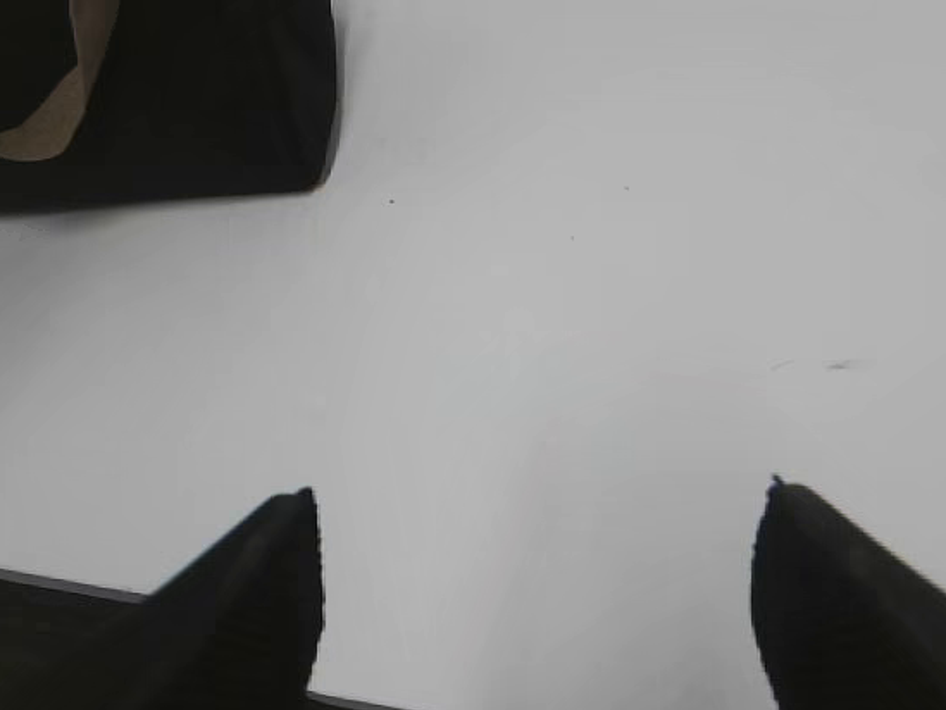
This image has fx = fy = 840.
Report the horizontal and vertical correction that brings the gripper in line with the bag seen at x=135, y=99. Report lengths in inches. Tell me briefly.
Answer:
The move is 7.1 in to the left and 1.2 in up.
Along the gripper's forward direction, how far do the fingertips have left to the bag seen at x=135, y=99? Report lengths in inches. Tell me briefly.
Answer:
12.5 in in the pointing direction.
